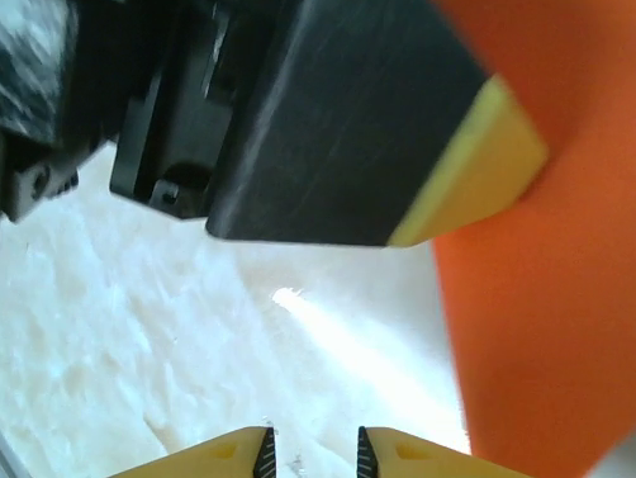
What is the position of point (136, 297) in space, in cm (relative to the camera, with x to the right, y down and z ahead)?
(-7.2, 2.3, 19.7)

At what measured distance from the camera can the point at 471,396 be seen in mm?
128

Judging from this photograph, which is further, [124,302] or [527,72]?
[124,302]

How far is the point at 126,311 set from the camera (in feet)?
0.656

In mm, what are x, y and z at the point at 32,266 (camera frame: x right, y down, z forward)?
(-137, 13, 236)

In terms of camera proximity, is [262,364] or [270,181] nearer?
[270,181]

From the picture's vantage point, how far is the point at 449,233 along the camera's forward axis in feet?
0.431

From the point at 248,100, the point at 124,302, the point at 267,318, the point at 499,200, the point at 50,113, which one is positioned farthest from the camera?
the point at 124,302

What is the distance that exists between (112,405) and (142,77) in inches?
6.50

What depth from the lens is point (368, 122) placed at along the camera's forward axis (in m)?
0.083

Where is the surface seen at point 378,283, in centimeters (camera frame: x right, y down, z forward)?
(1.7, 1.3, 14.2)

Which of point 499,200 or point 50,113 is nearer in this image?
point 50,113

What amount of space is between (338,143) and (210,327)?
0.362 feet

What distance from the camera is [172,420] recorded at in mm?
186

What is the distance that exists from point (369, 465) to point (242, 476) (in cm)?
1.9

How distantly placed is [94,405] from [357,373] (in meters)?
0.132

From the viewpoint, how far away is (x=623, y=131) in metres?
0.111

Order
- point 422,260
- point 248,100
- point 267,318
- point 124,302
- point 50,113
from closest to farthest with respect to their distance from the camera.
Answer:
point 50,113
point 248,100
point 422,260
point 267,318
point 124,302

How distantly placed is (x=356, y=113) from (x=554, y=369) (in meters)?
0.081

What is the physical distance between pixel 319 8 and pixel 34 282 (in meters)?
0.217

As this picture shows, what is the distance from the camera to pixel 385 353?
5.55 inches

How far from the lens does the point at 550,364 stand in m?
0.118

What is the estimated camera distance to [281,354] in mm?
160
